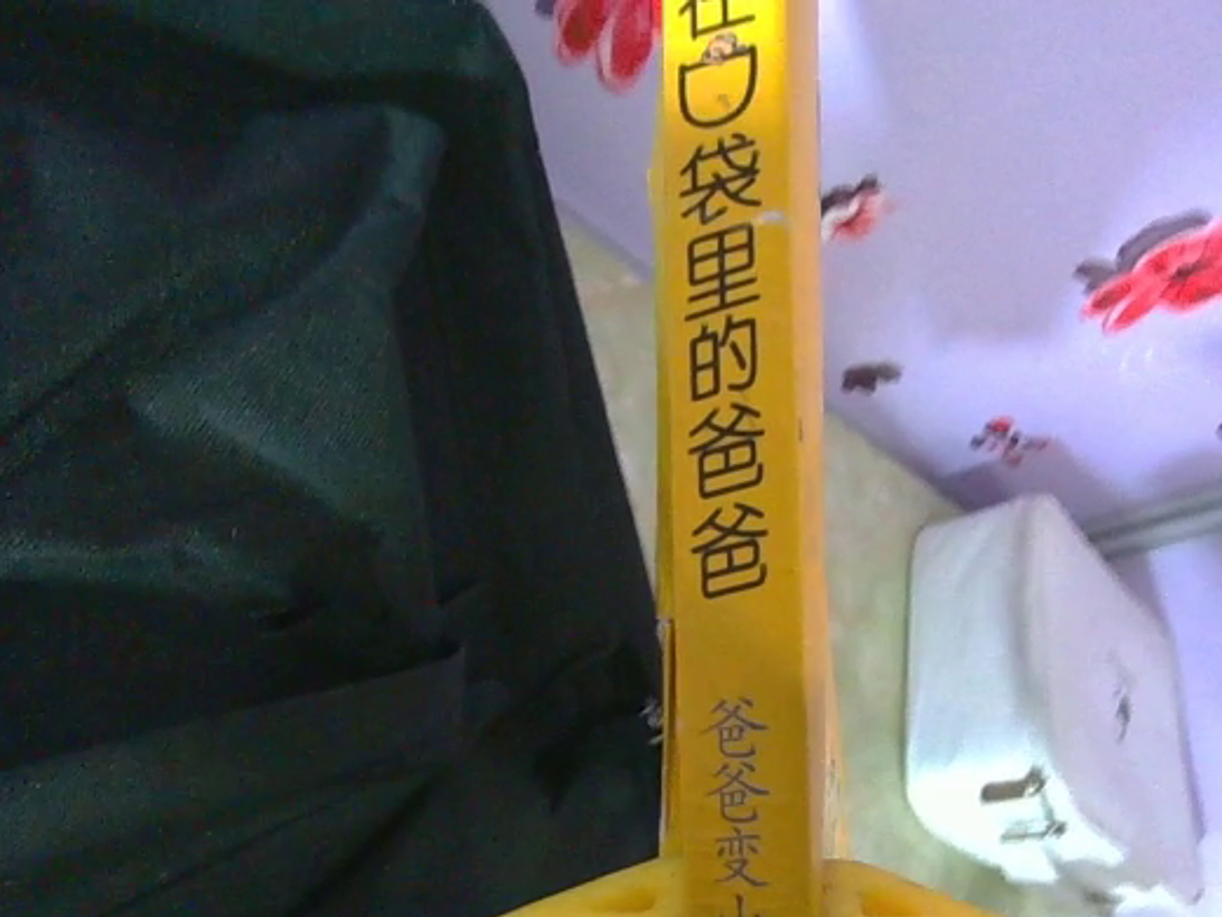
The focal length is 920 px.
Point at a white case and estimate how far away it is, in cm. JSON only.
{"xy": [1044, 725], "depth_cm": 51.4}
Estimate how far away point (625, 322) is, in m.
0.47
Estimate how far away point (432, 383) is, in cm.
26.7
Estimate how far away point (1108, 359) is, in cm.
60.3
